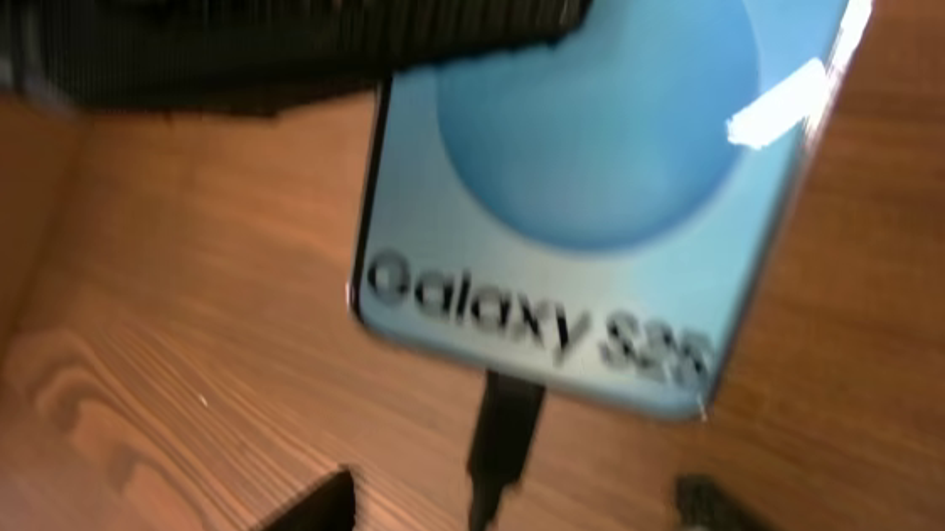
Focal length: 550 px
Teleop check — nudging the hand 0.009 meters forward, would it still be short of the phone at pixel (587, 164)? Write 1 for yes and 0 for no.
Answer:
1
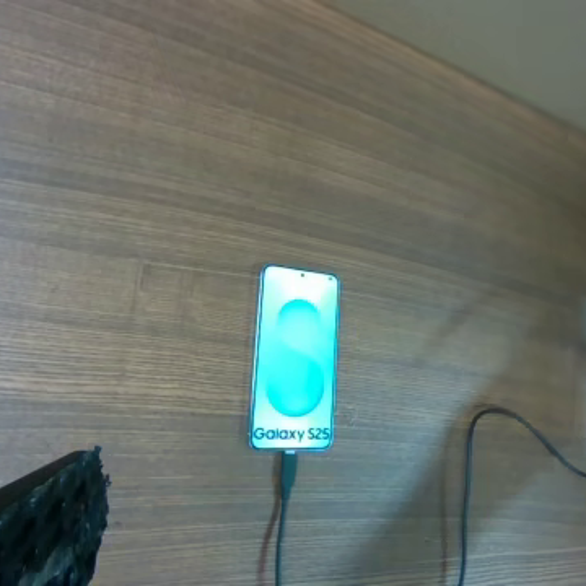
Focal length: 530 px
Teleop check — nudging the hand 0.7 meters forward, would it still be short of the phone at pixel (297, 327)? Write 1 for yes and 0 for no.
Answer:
0
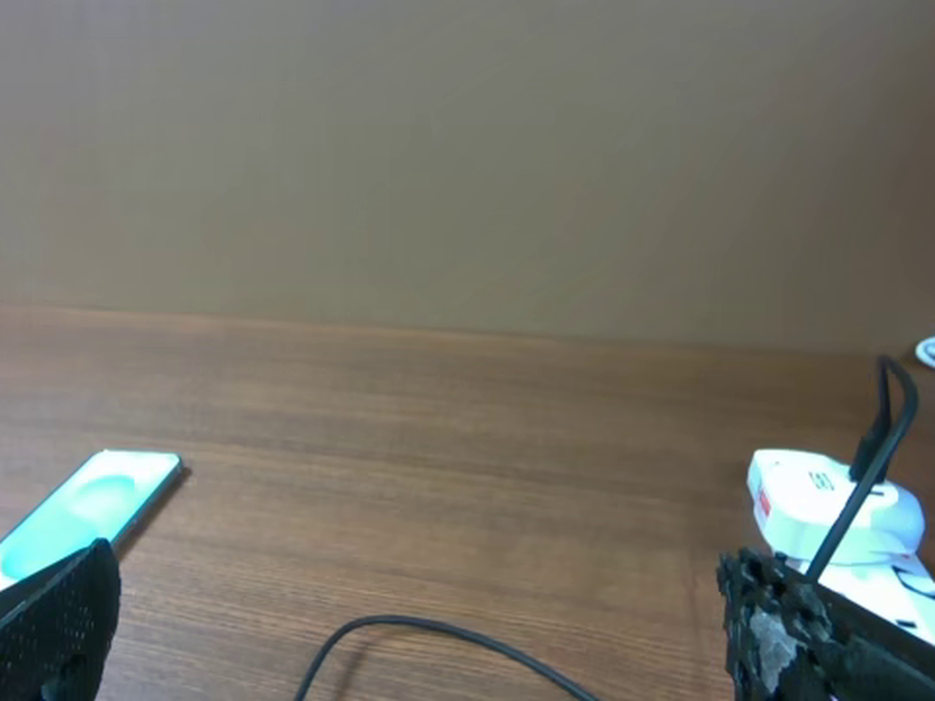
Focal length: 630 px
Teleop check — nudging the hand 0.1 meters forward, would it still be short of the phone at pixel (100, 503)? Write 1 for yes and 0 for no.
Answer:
1
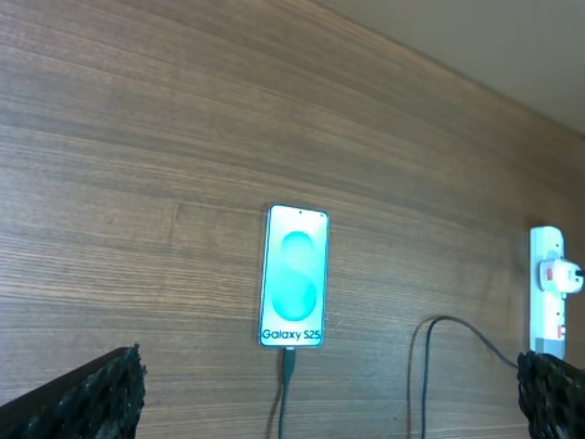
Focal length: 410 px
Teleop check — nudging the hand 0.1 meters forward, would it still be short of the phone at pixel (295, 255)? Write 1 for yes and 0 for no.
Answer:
1
